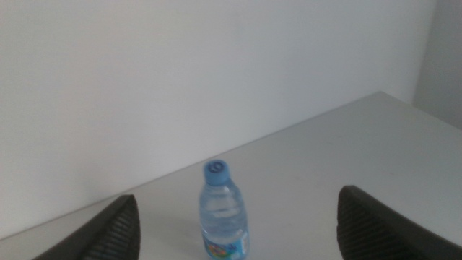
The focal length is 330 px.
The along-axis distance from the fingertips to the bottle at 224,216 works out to 23.4 centimetres.
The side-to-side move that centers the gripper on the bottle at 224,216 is 1.2 centimetres left.
